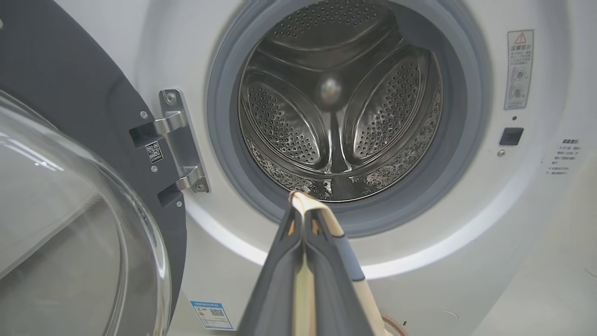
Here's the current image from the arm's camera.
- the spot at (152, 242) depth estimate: 6.3 inches
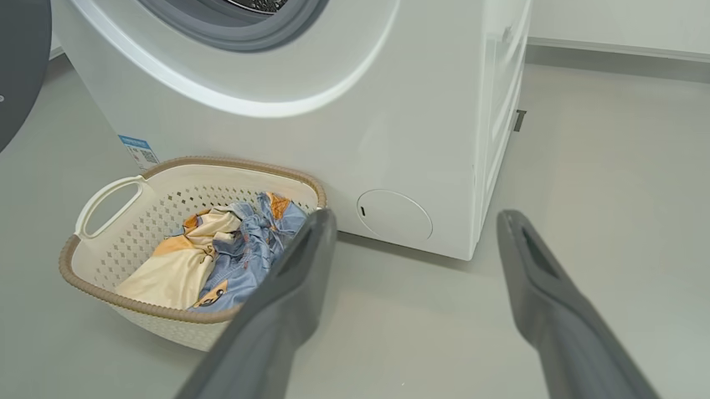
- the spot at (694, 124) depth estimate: 30.2 inches
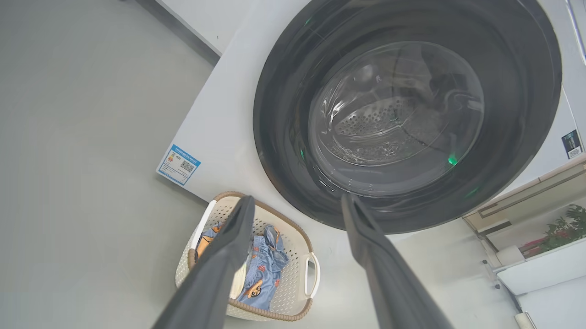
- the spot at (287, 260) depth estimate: 22.3 inches
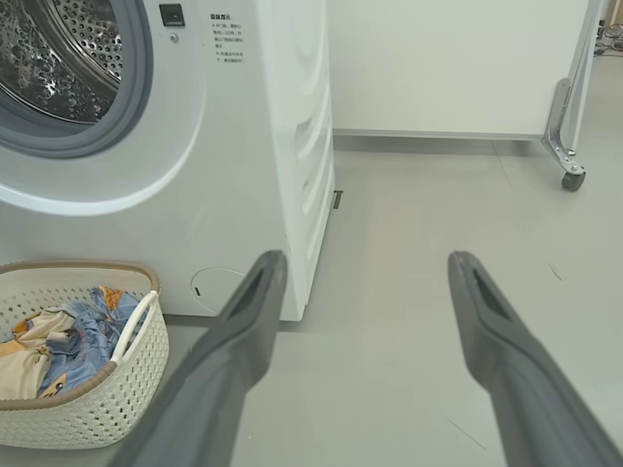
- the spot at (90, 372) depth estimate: 20.9 inches
